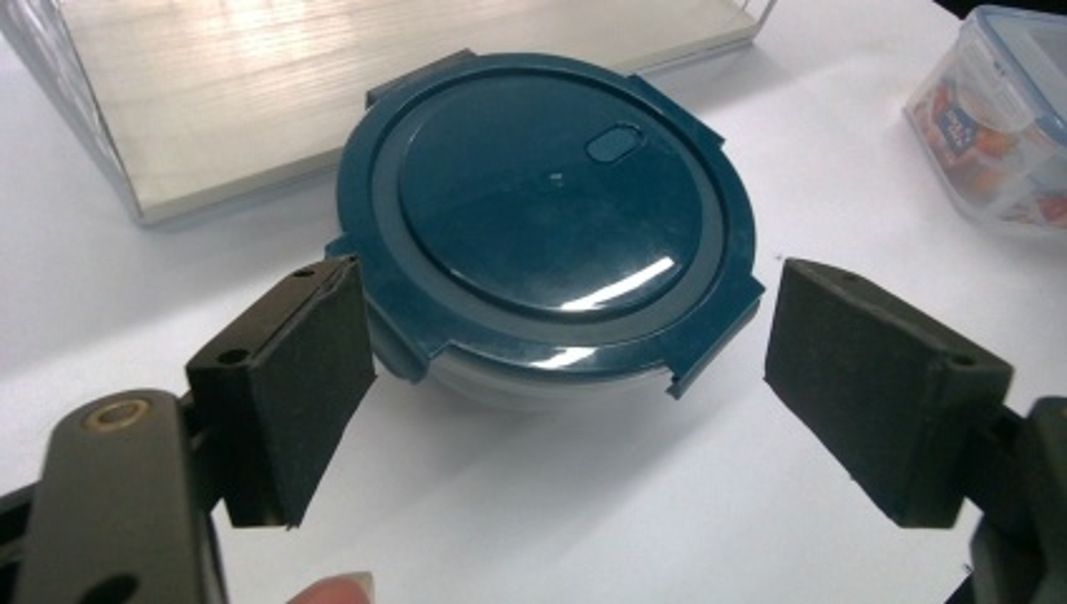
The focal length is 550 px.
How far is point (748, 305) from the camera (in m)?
0.178
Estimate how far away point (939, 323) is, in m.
0.079
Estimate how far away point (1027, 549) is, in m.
0.064
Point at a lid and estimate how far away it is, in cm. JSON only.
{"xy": [542, 200], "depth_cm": 18.6}
